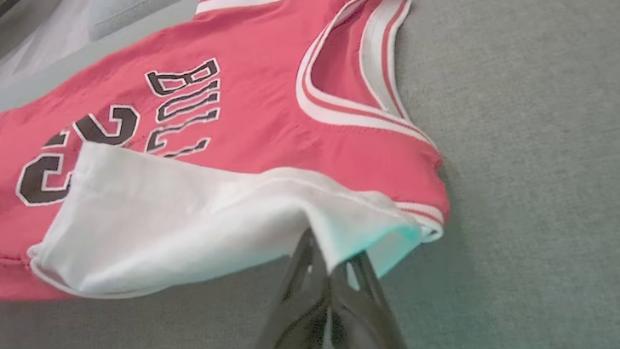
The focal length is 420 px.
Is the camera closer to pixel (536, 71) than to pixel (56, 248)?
No.

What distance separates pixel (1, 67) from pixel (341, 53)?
Roughly 225.2 centimeters in a straight line.

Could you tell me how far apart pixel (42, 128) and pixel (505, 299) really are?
My estimate is 39.6 centimeters.

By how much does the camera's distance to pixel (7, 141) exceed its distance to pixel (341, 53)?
About 12.1 centimeters further away.

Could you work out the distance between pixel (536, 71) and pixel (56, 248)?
It's about 24.1 centimeters.

